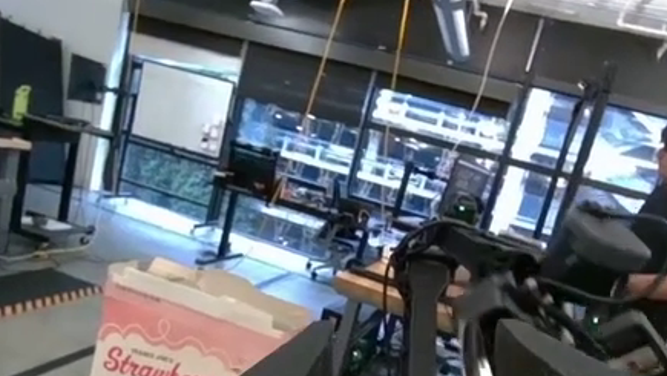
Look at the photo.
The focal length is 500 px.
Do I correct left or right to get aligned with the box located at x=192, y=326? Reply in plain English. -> left
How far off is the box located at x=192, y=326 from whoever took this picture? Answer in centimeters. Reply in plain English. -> It's about 45.5cm away.
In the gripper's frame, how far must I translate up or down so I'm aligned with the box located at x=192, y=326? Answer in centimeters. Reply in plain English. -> Shift 16.0cm down.
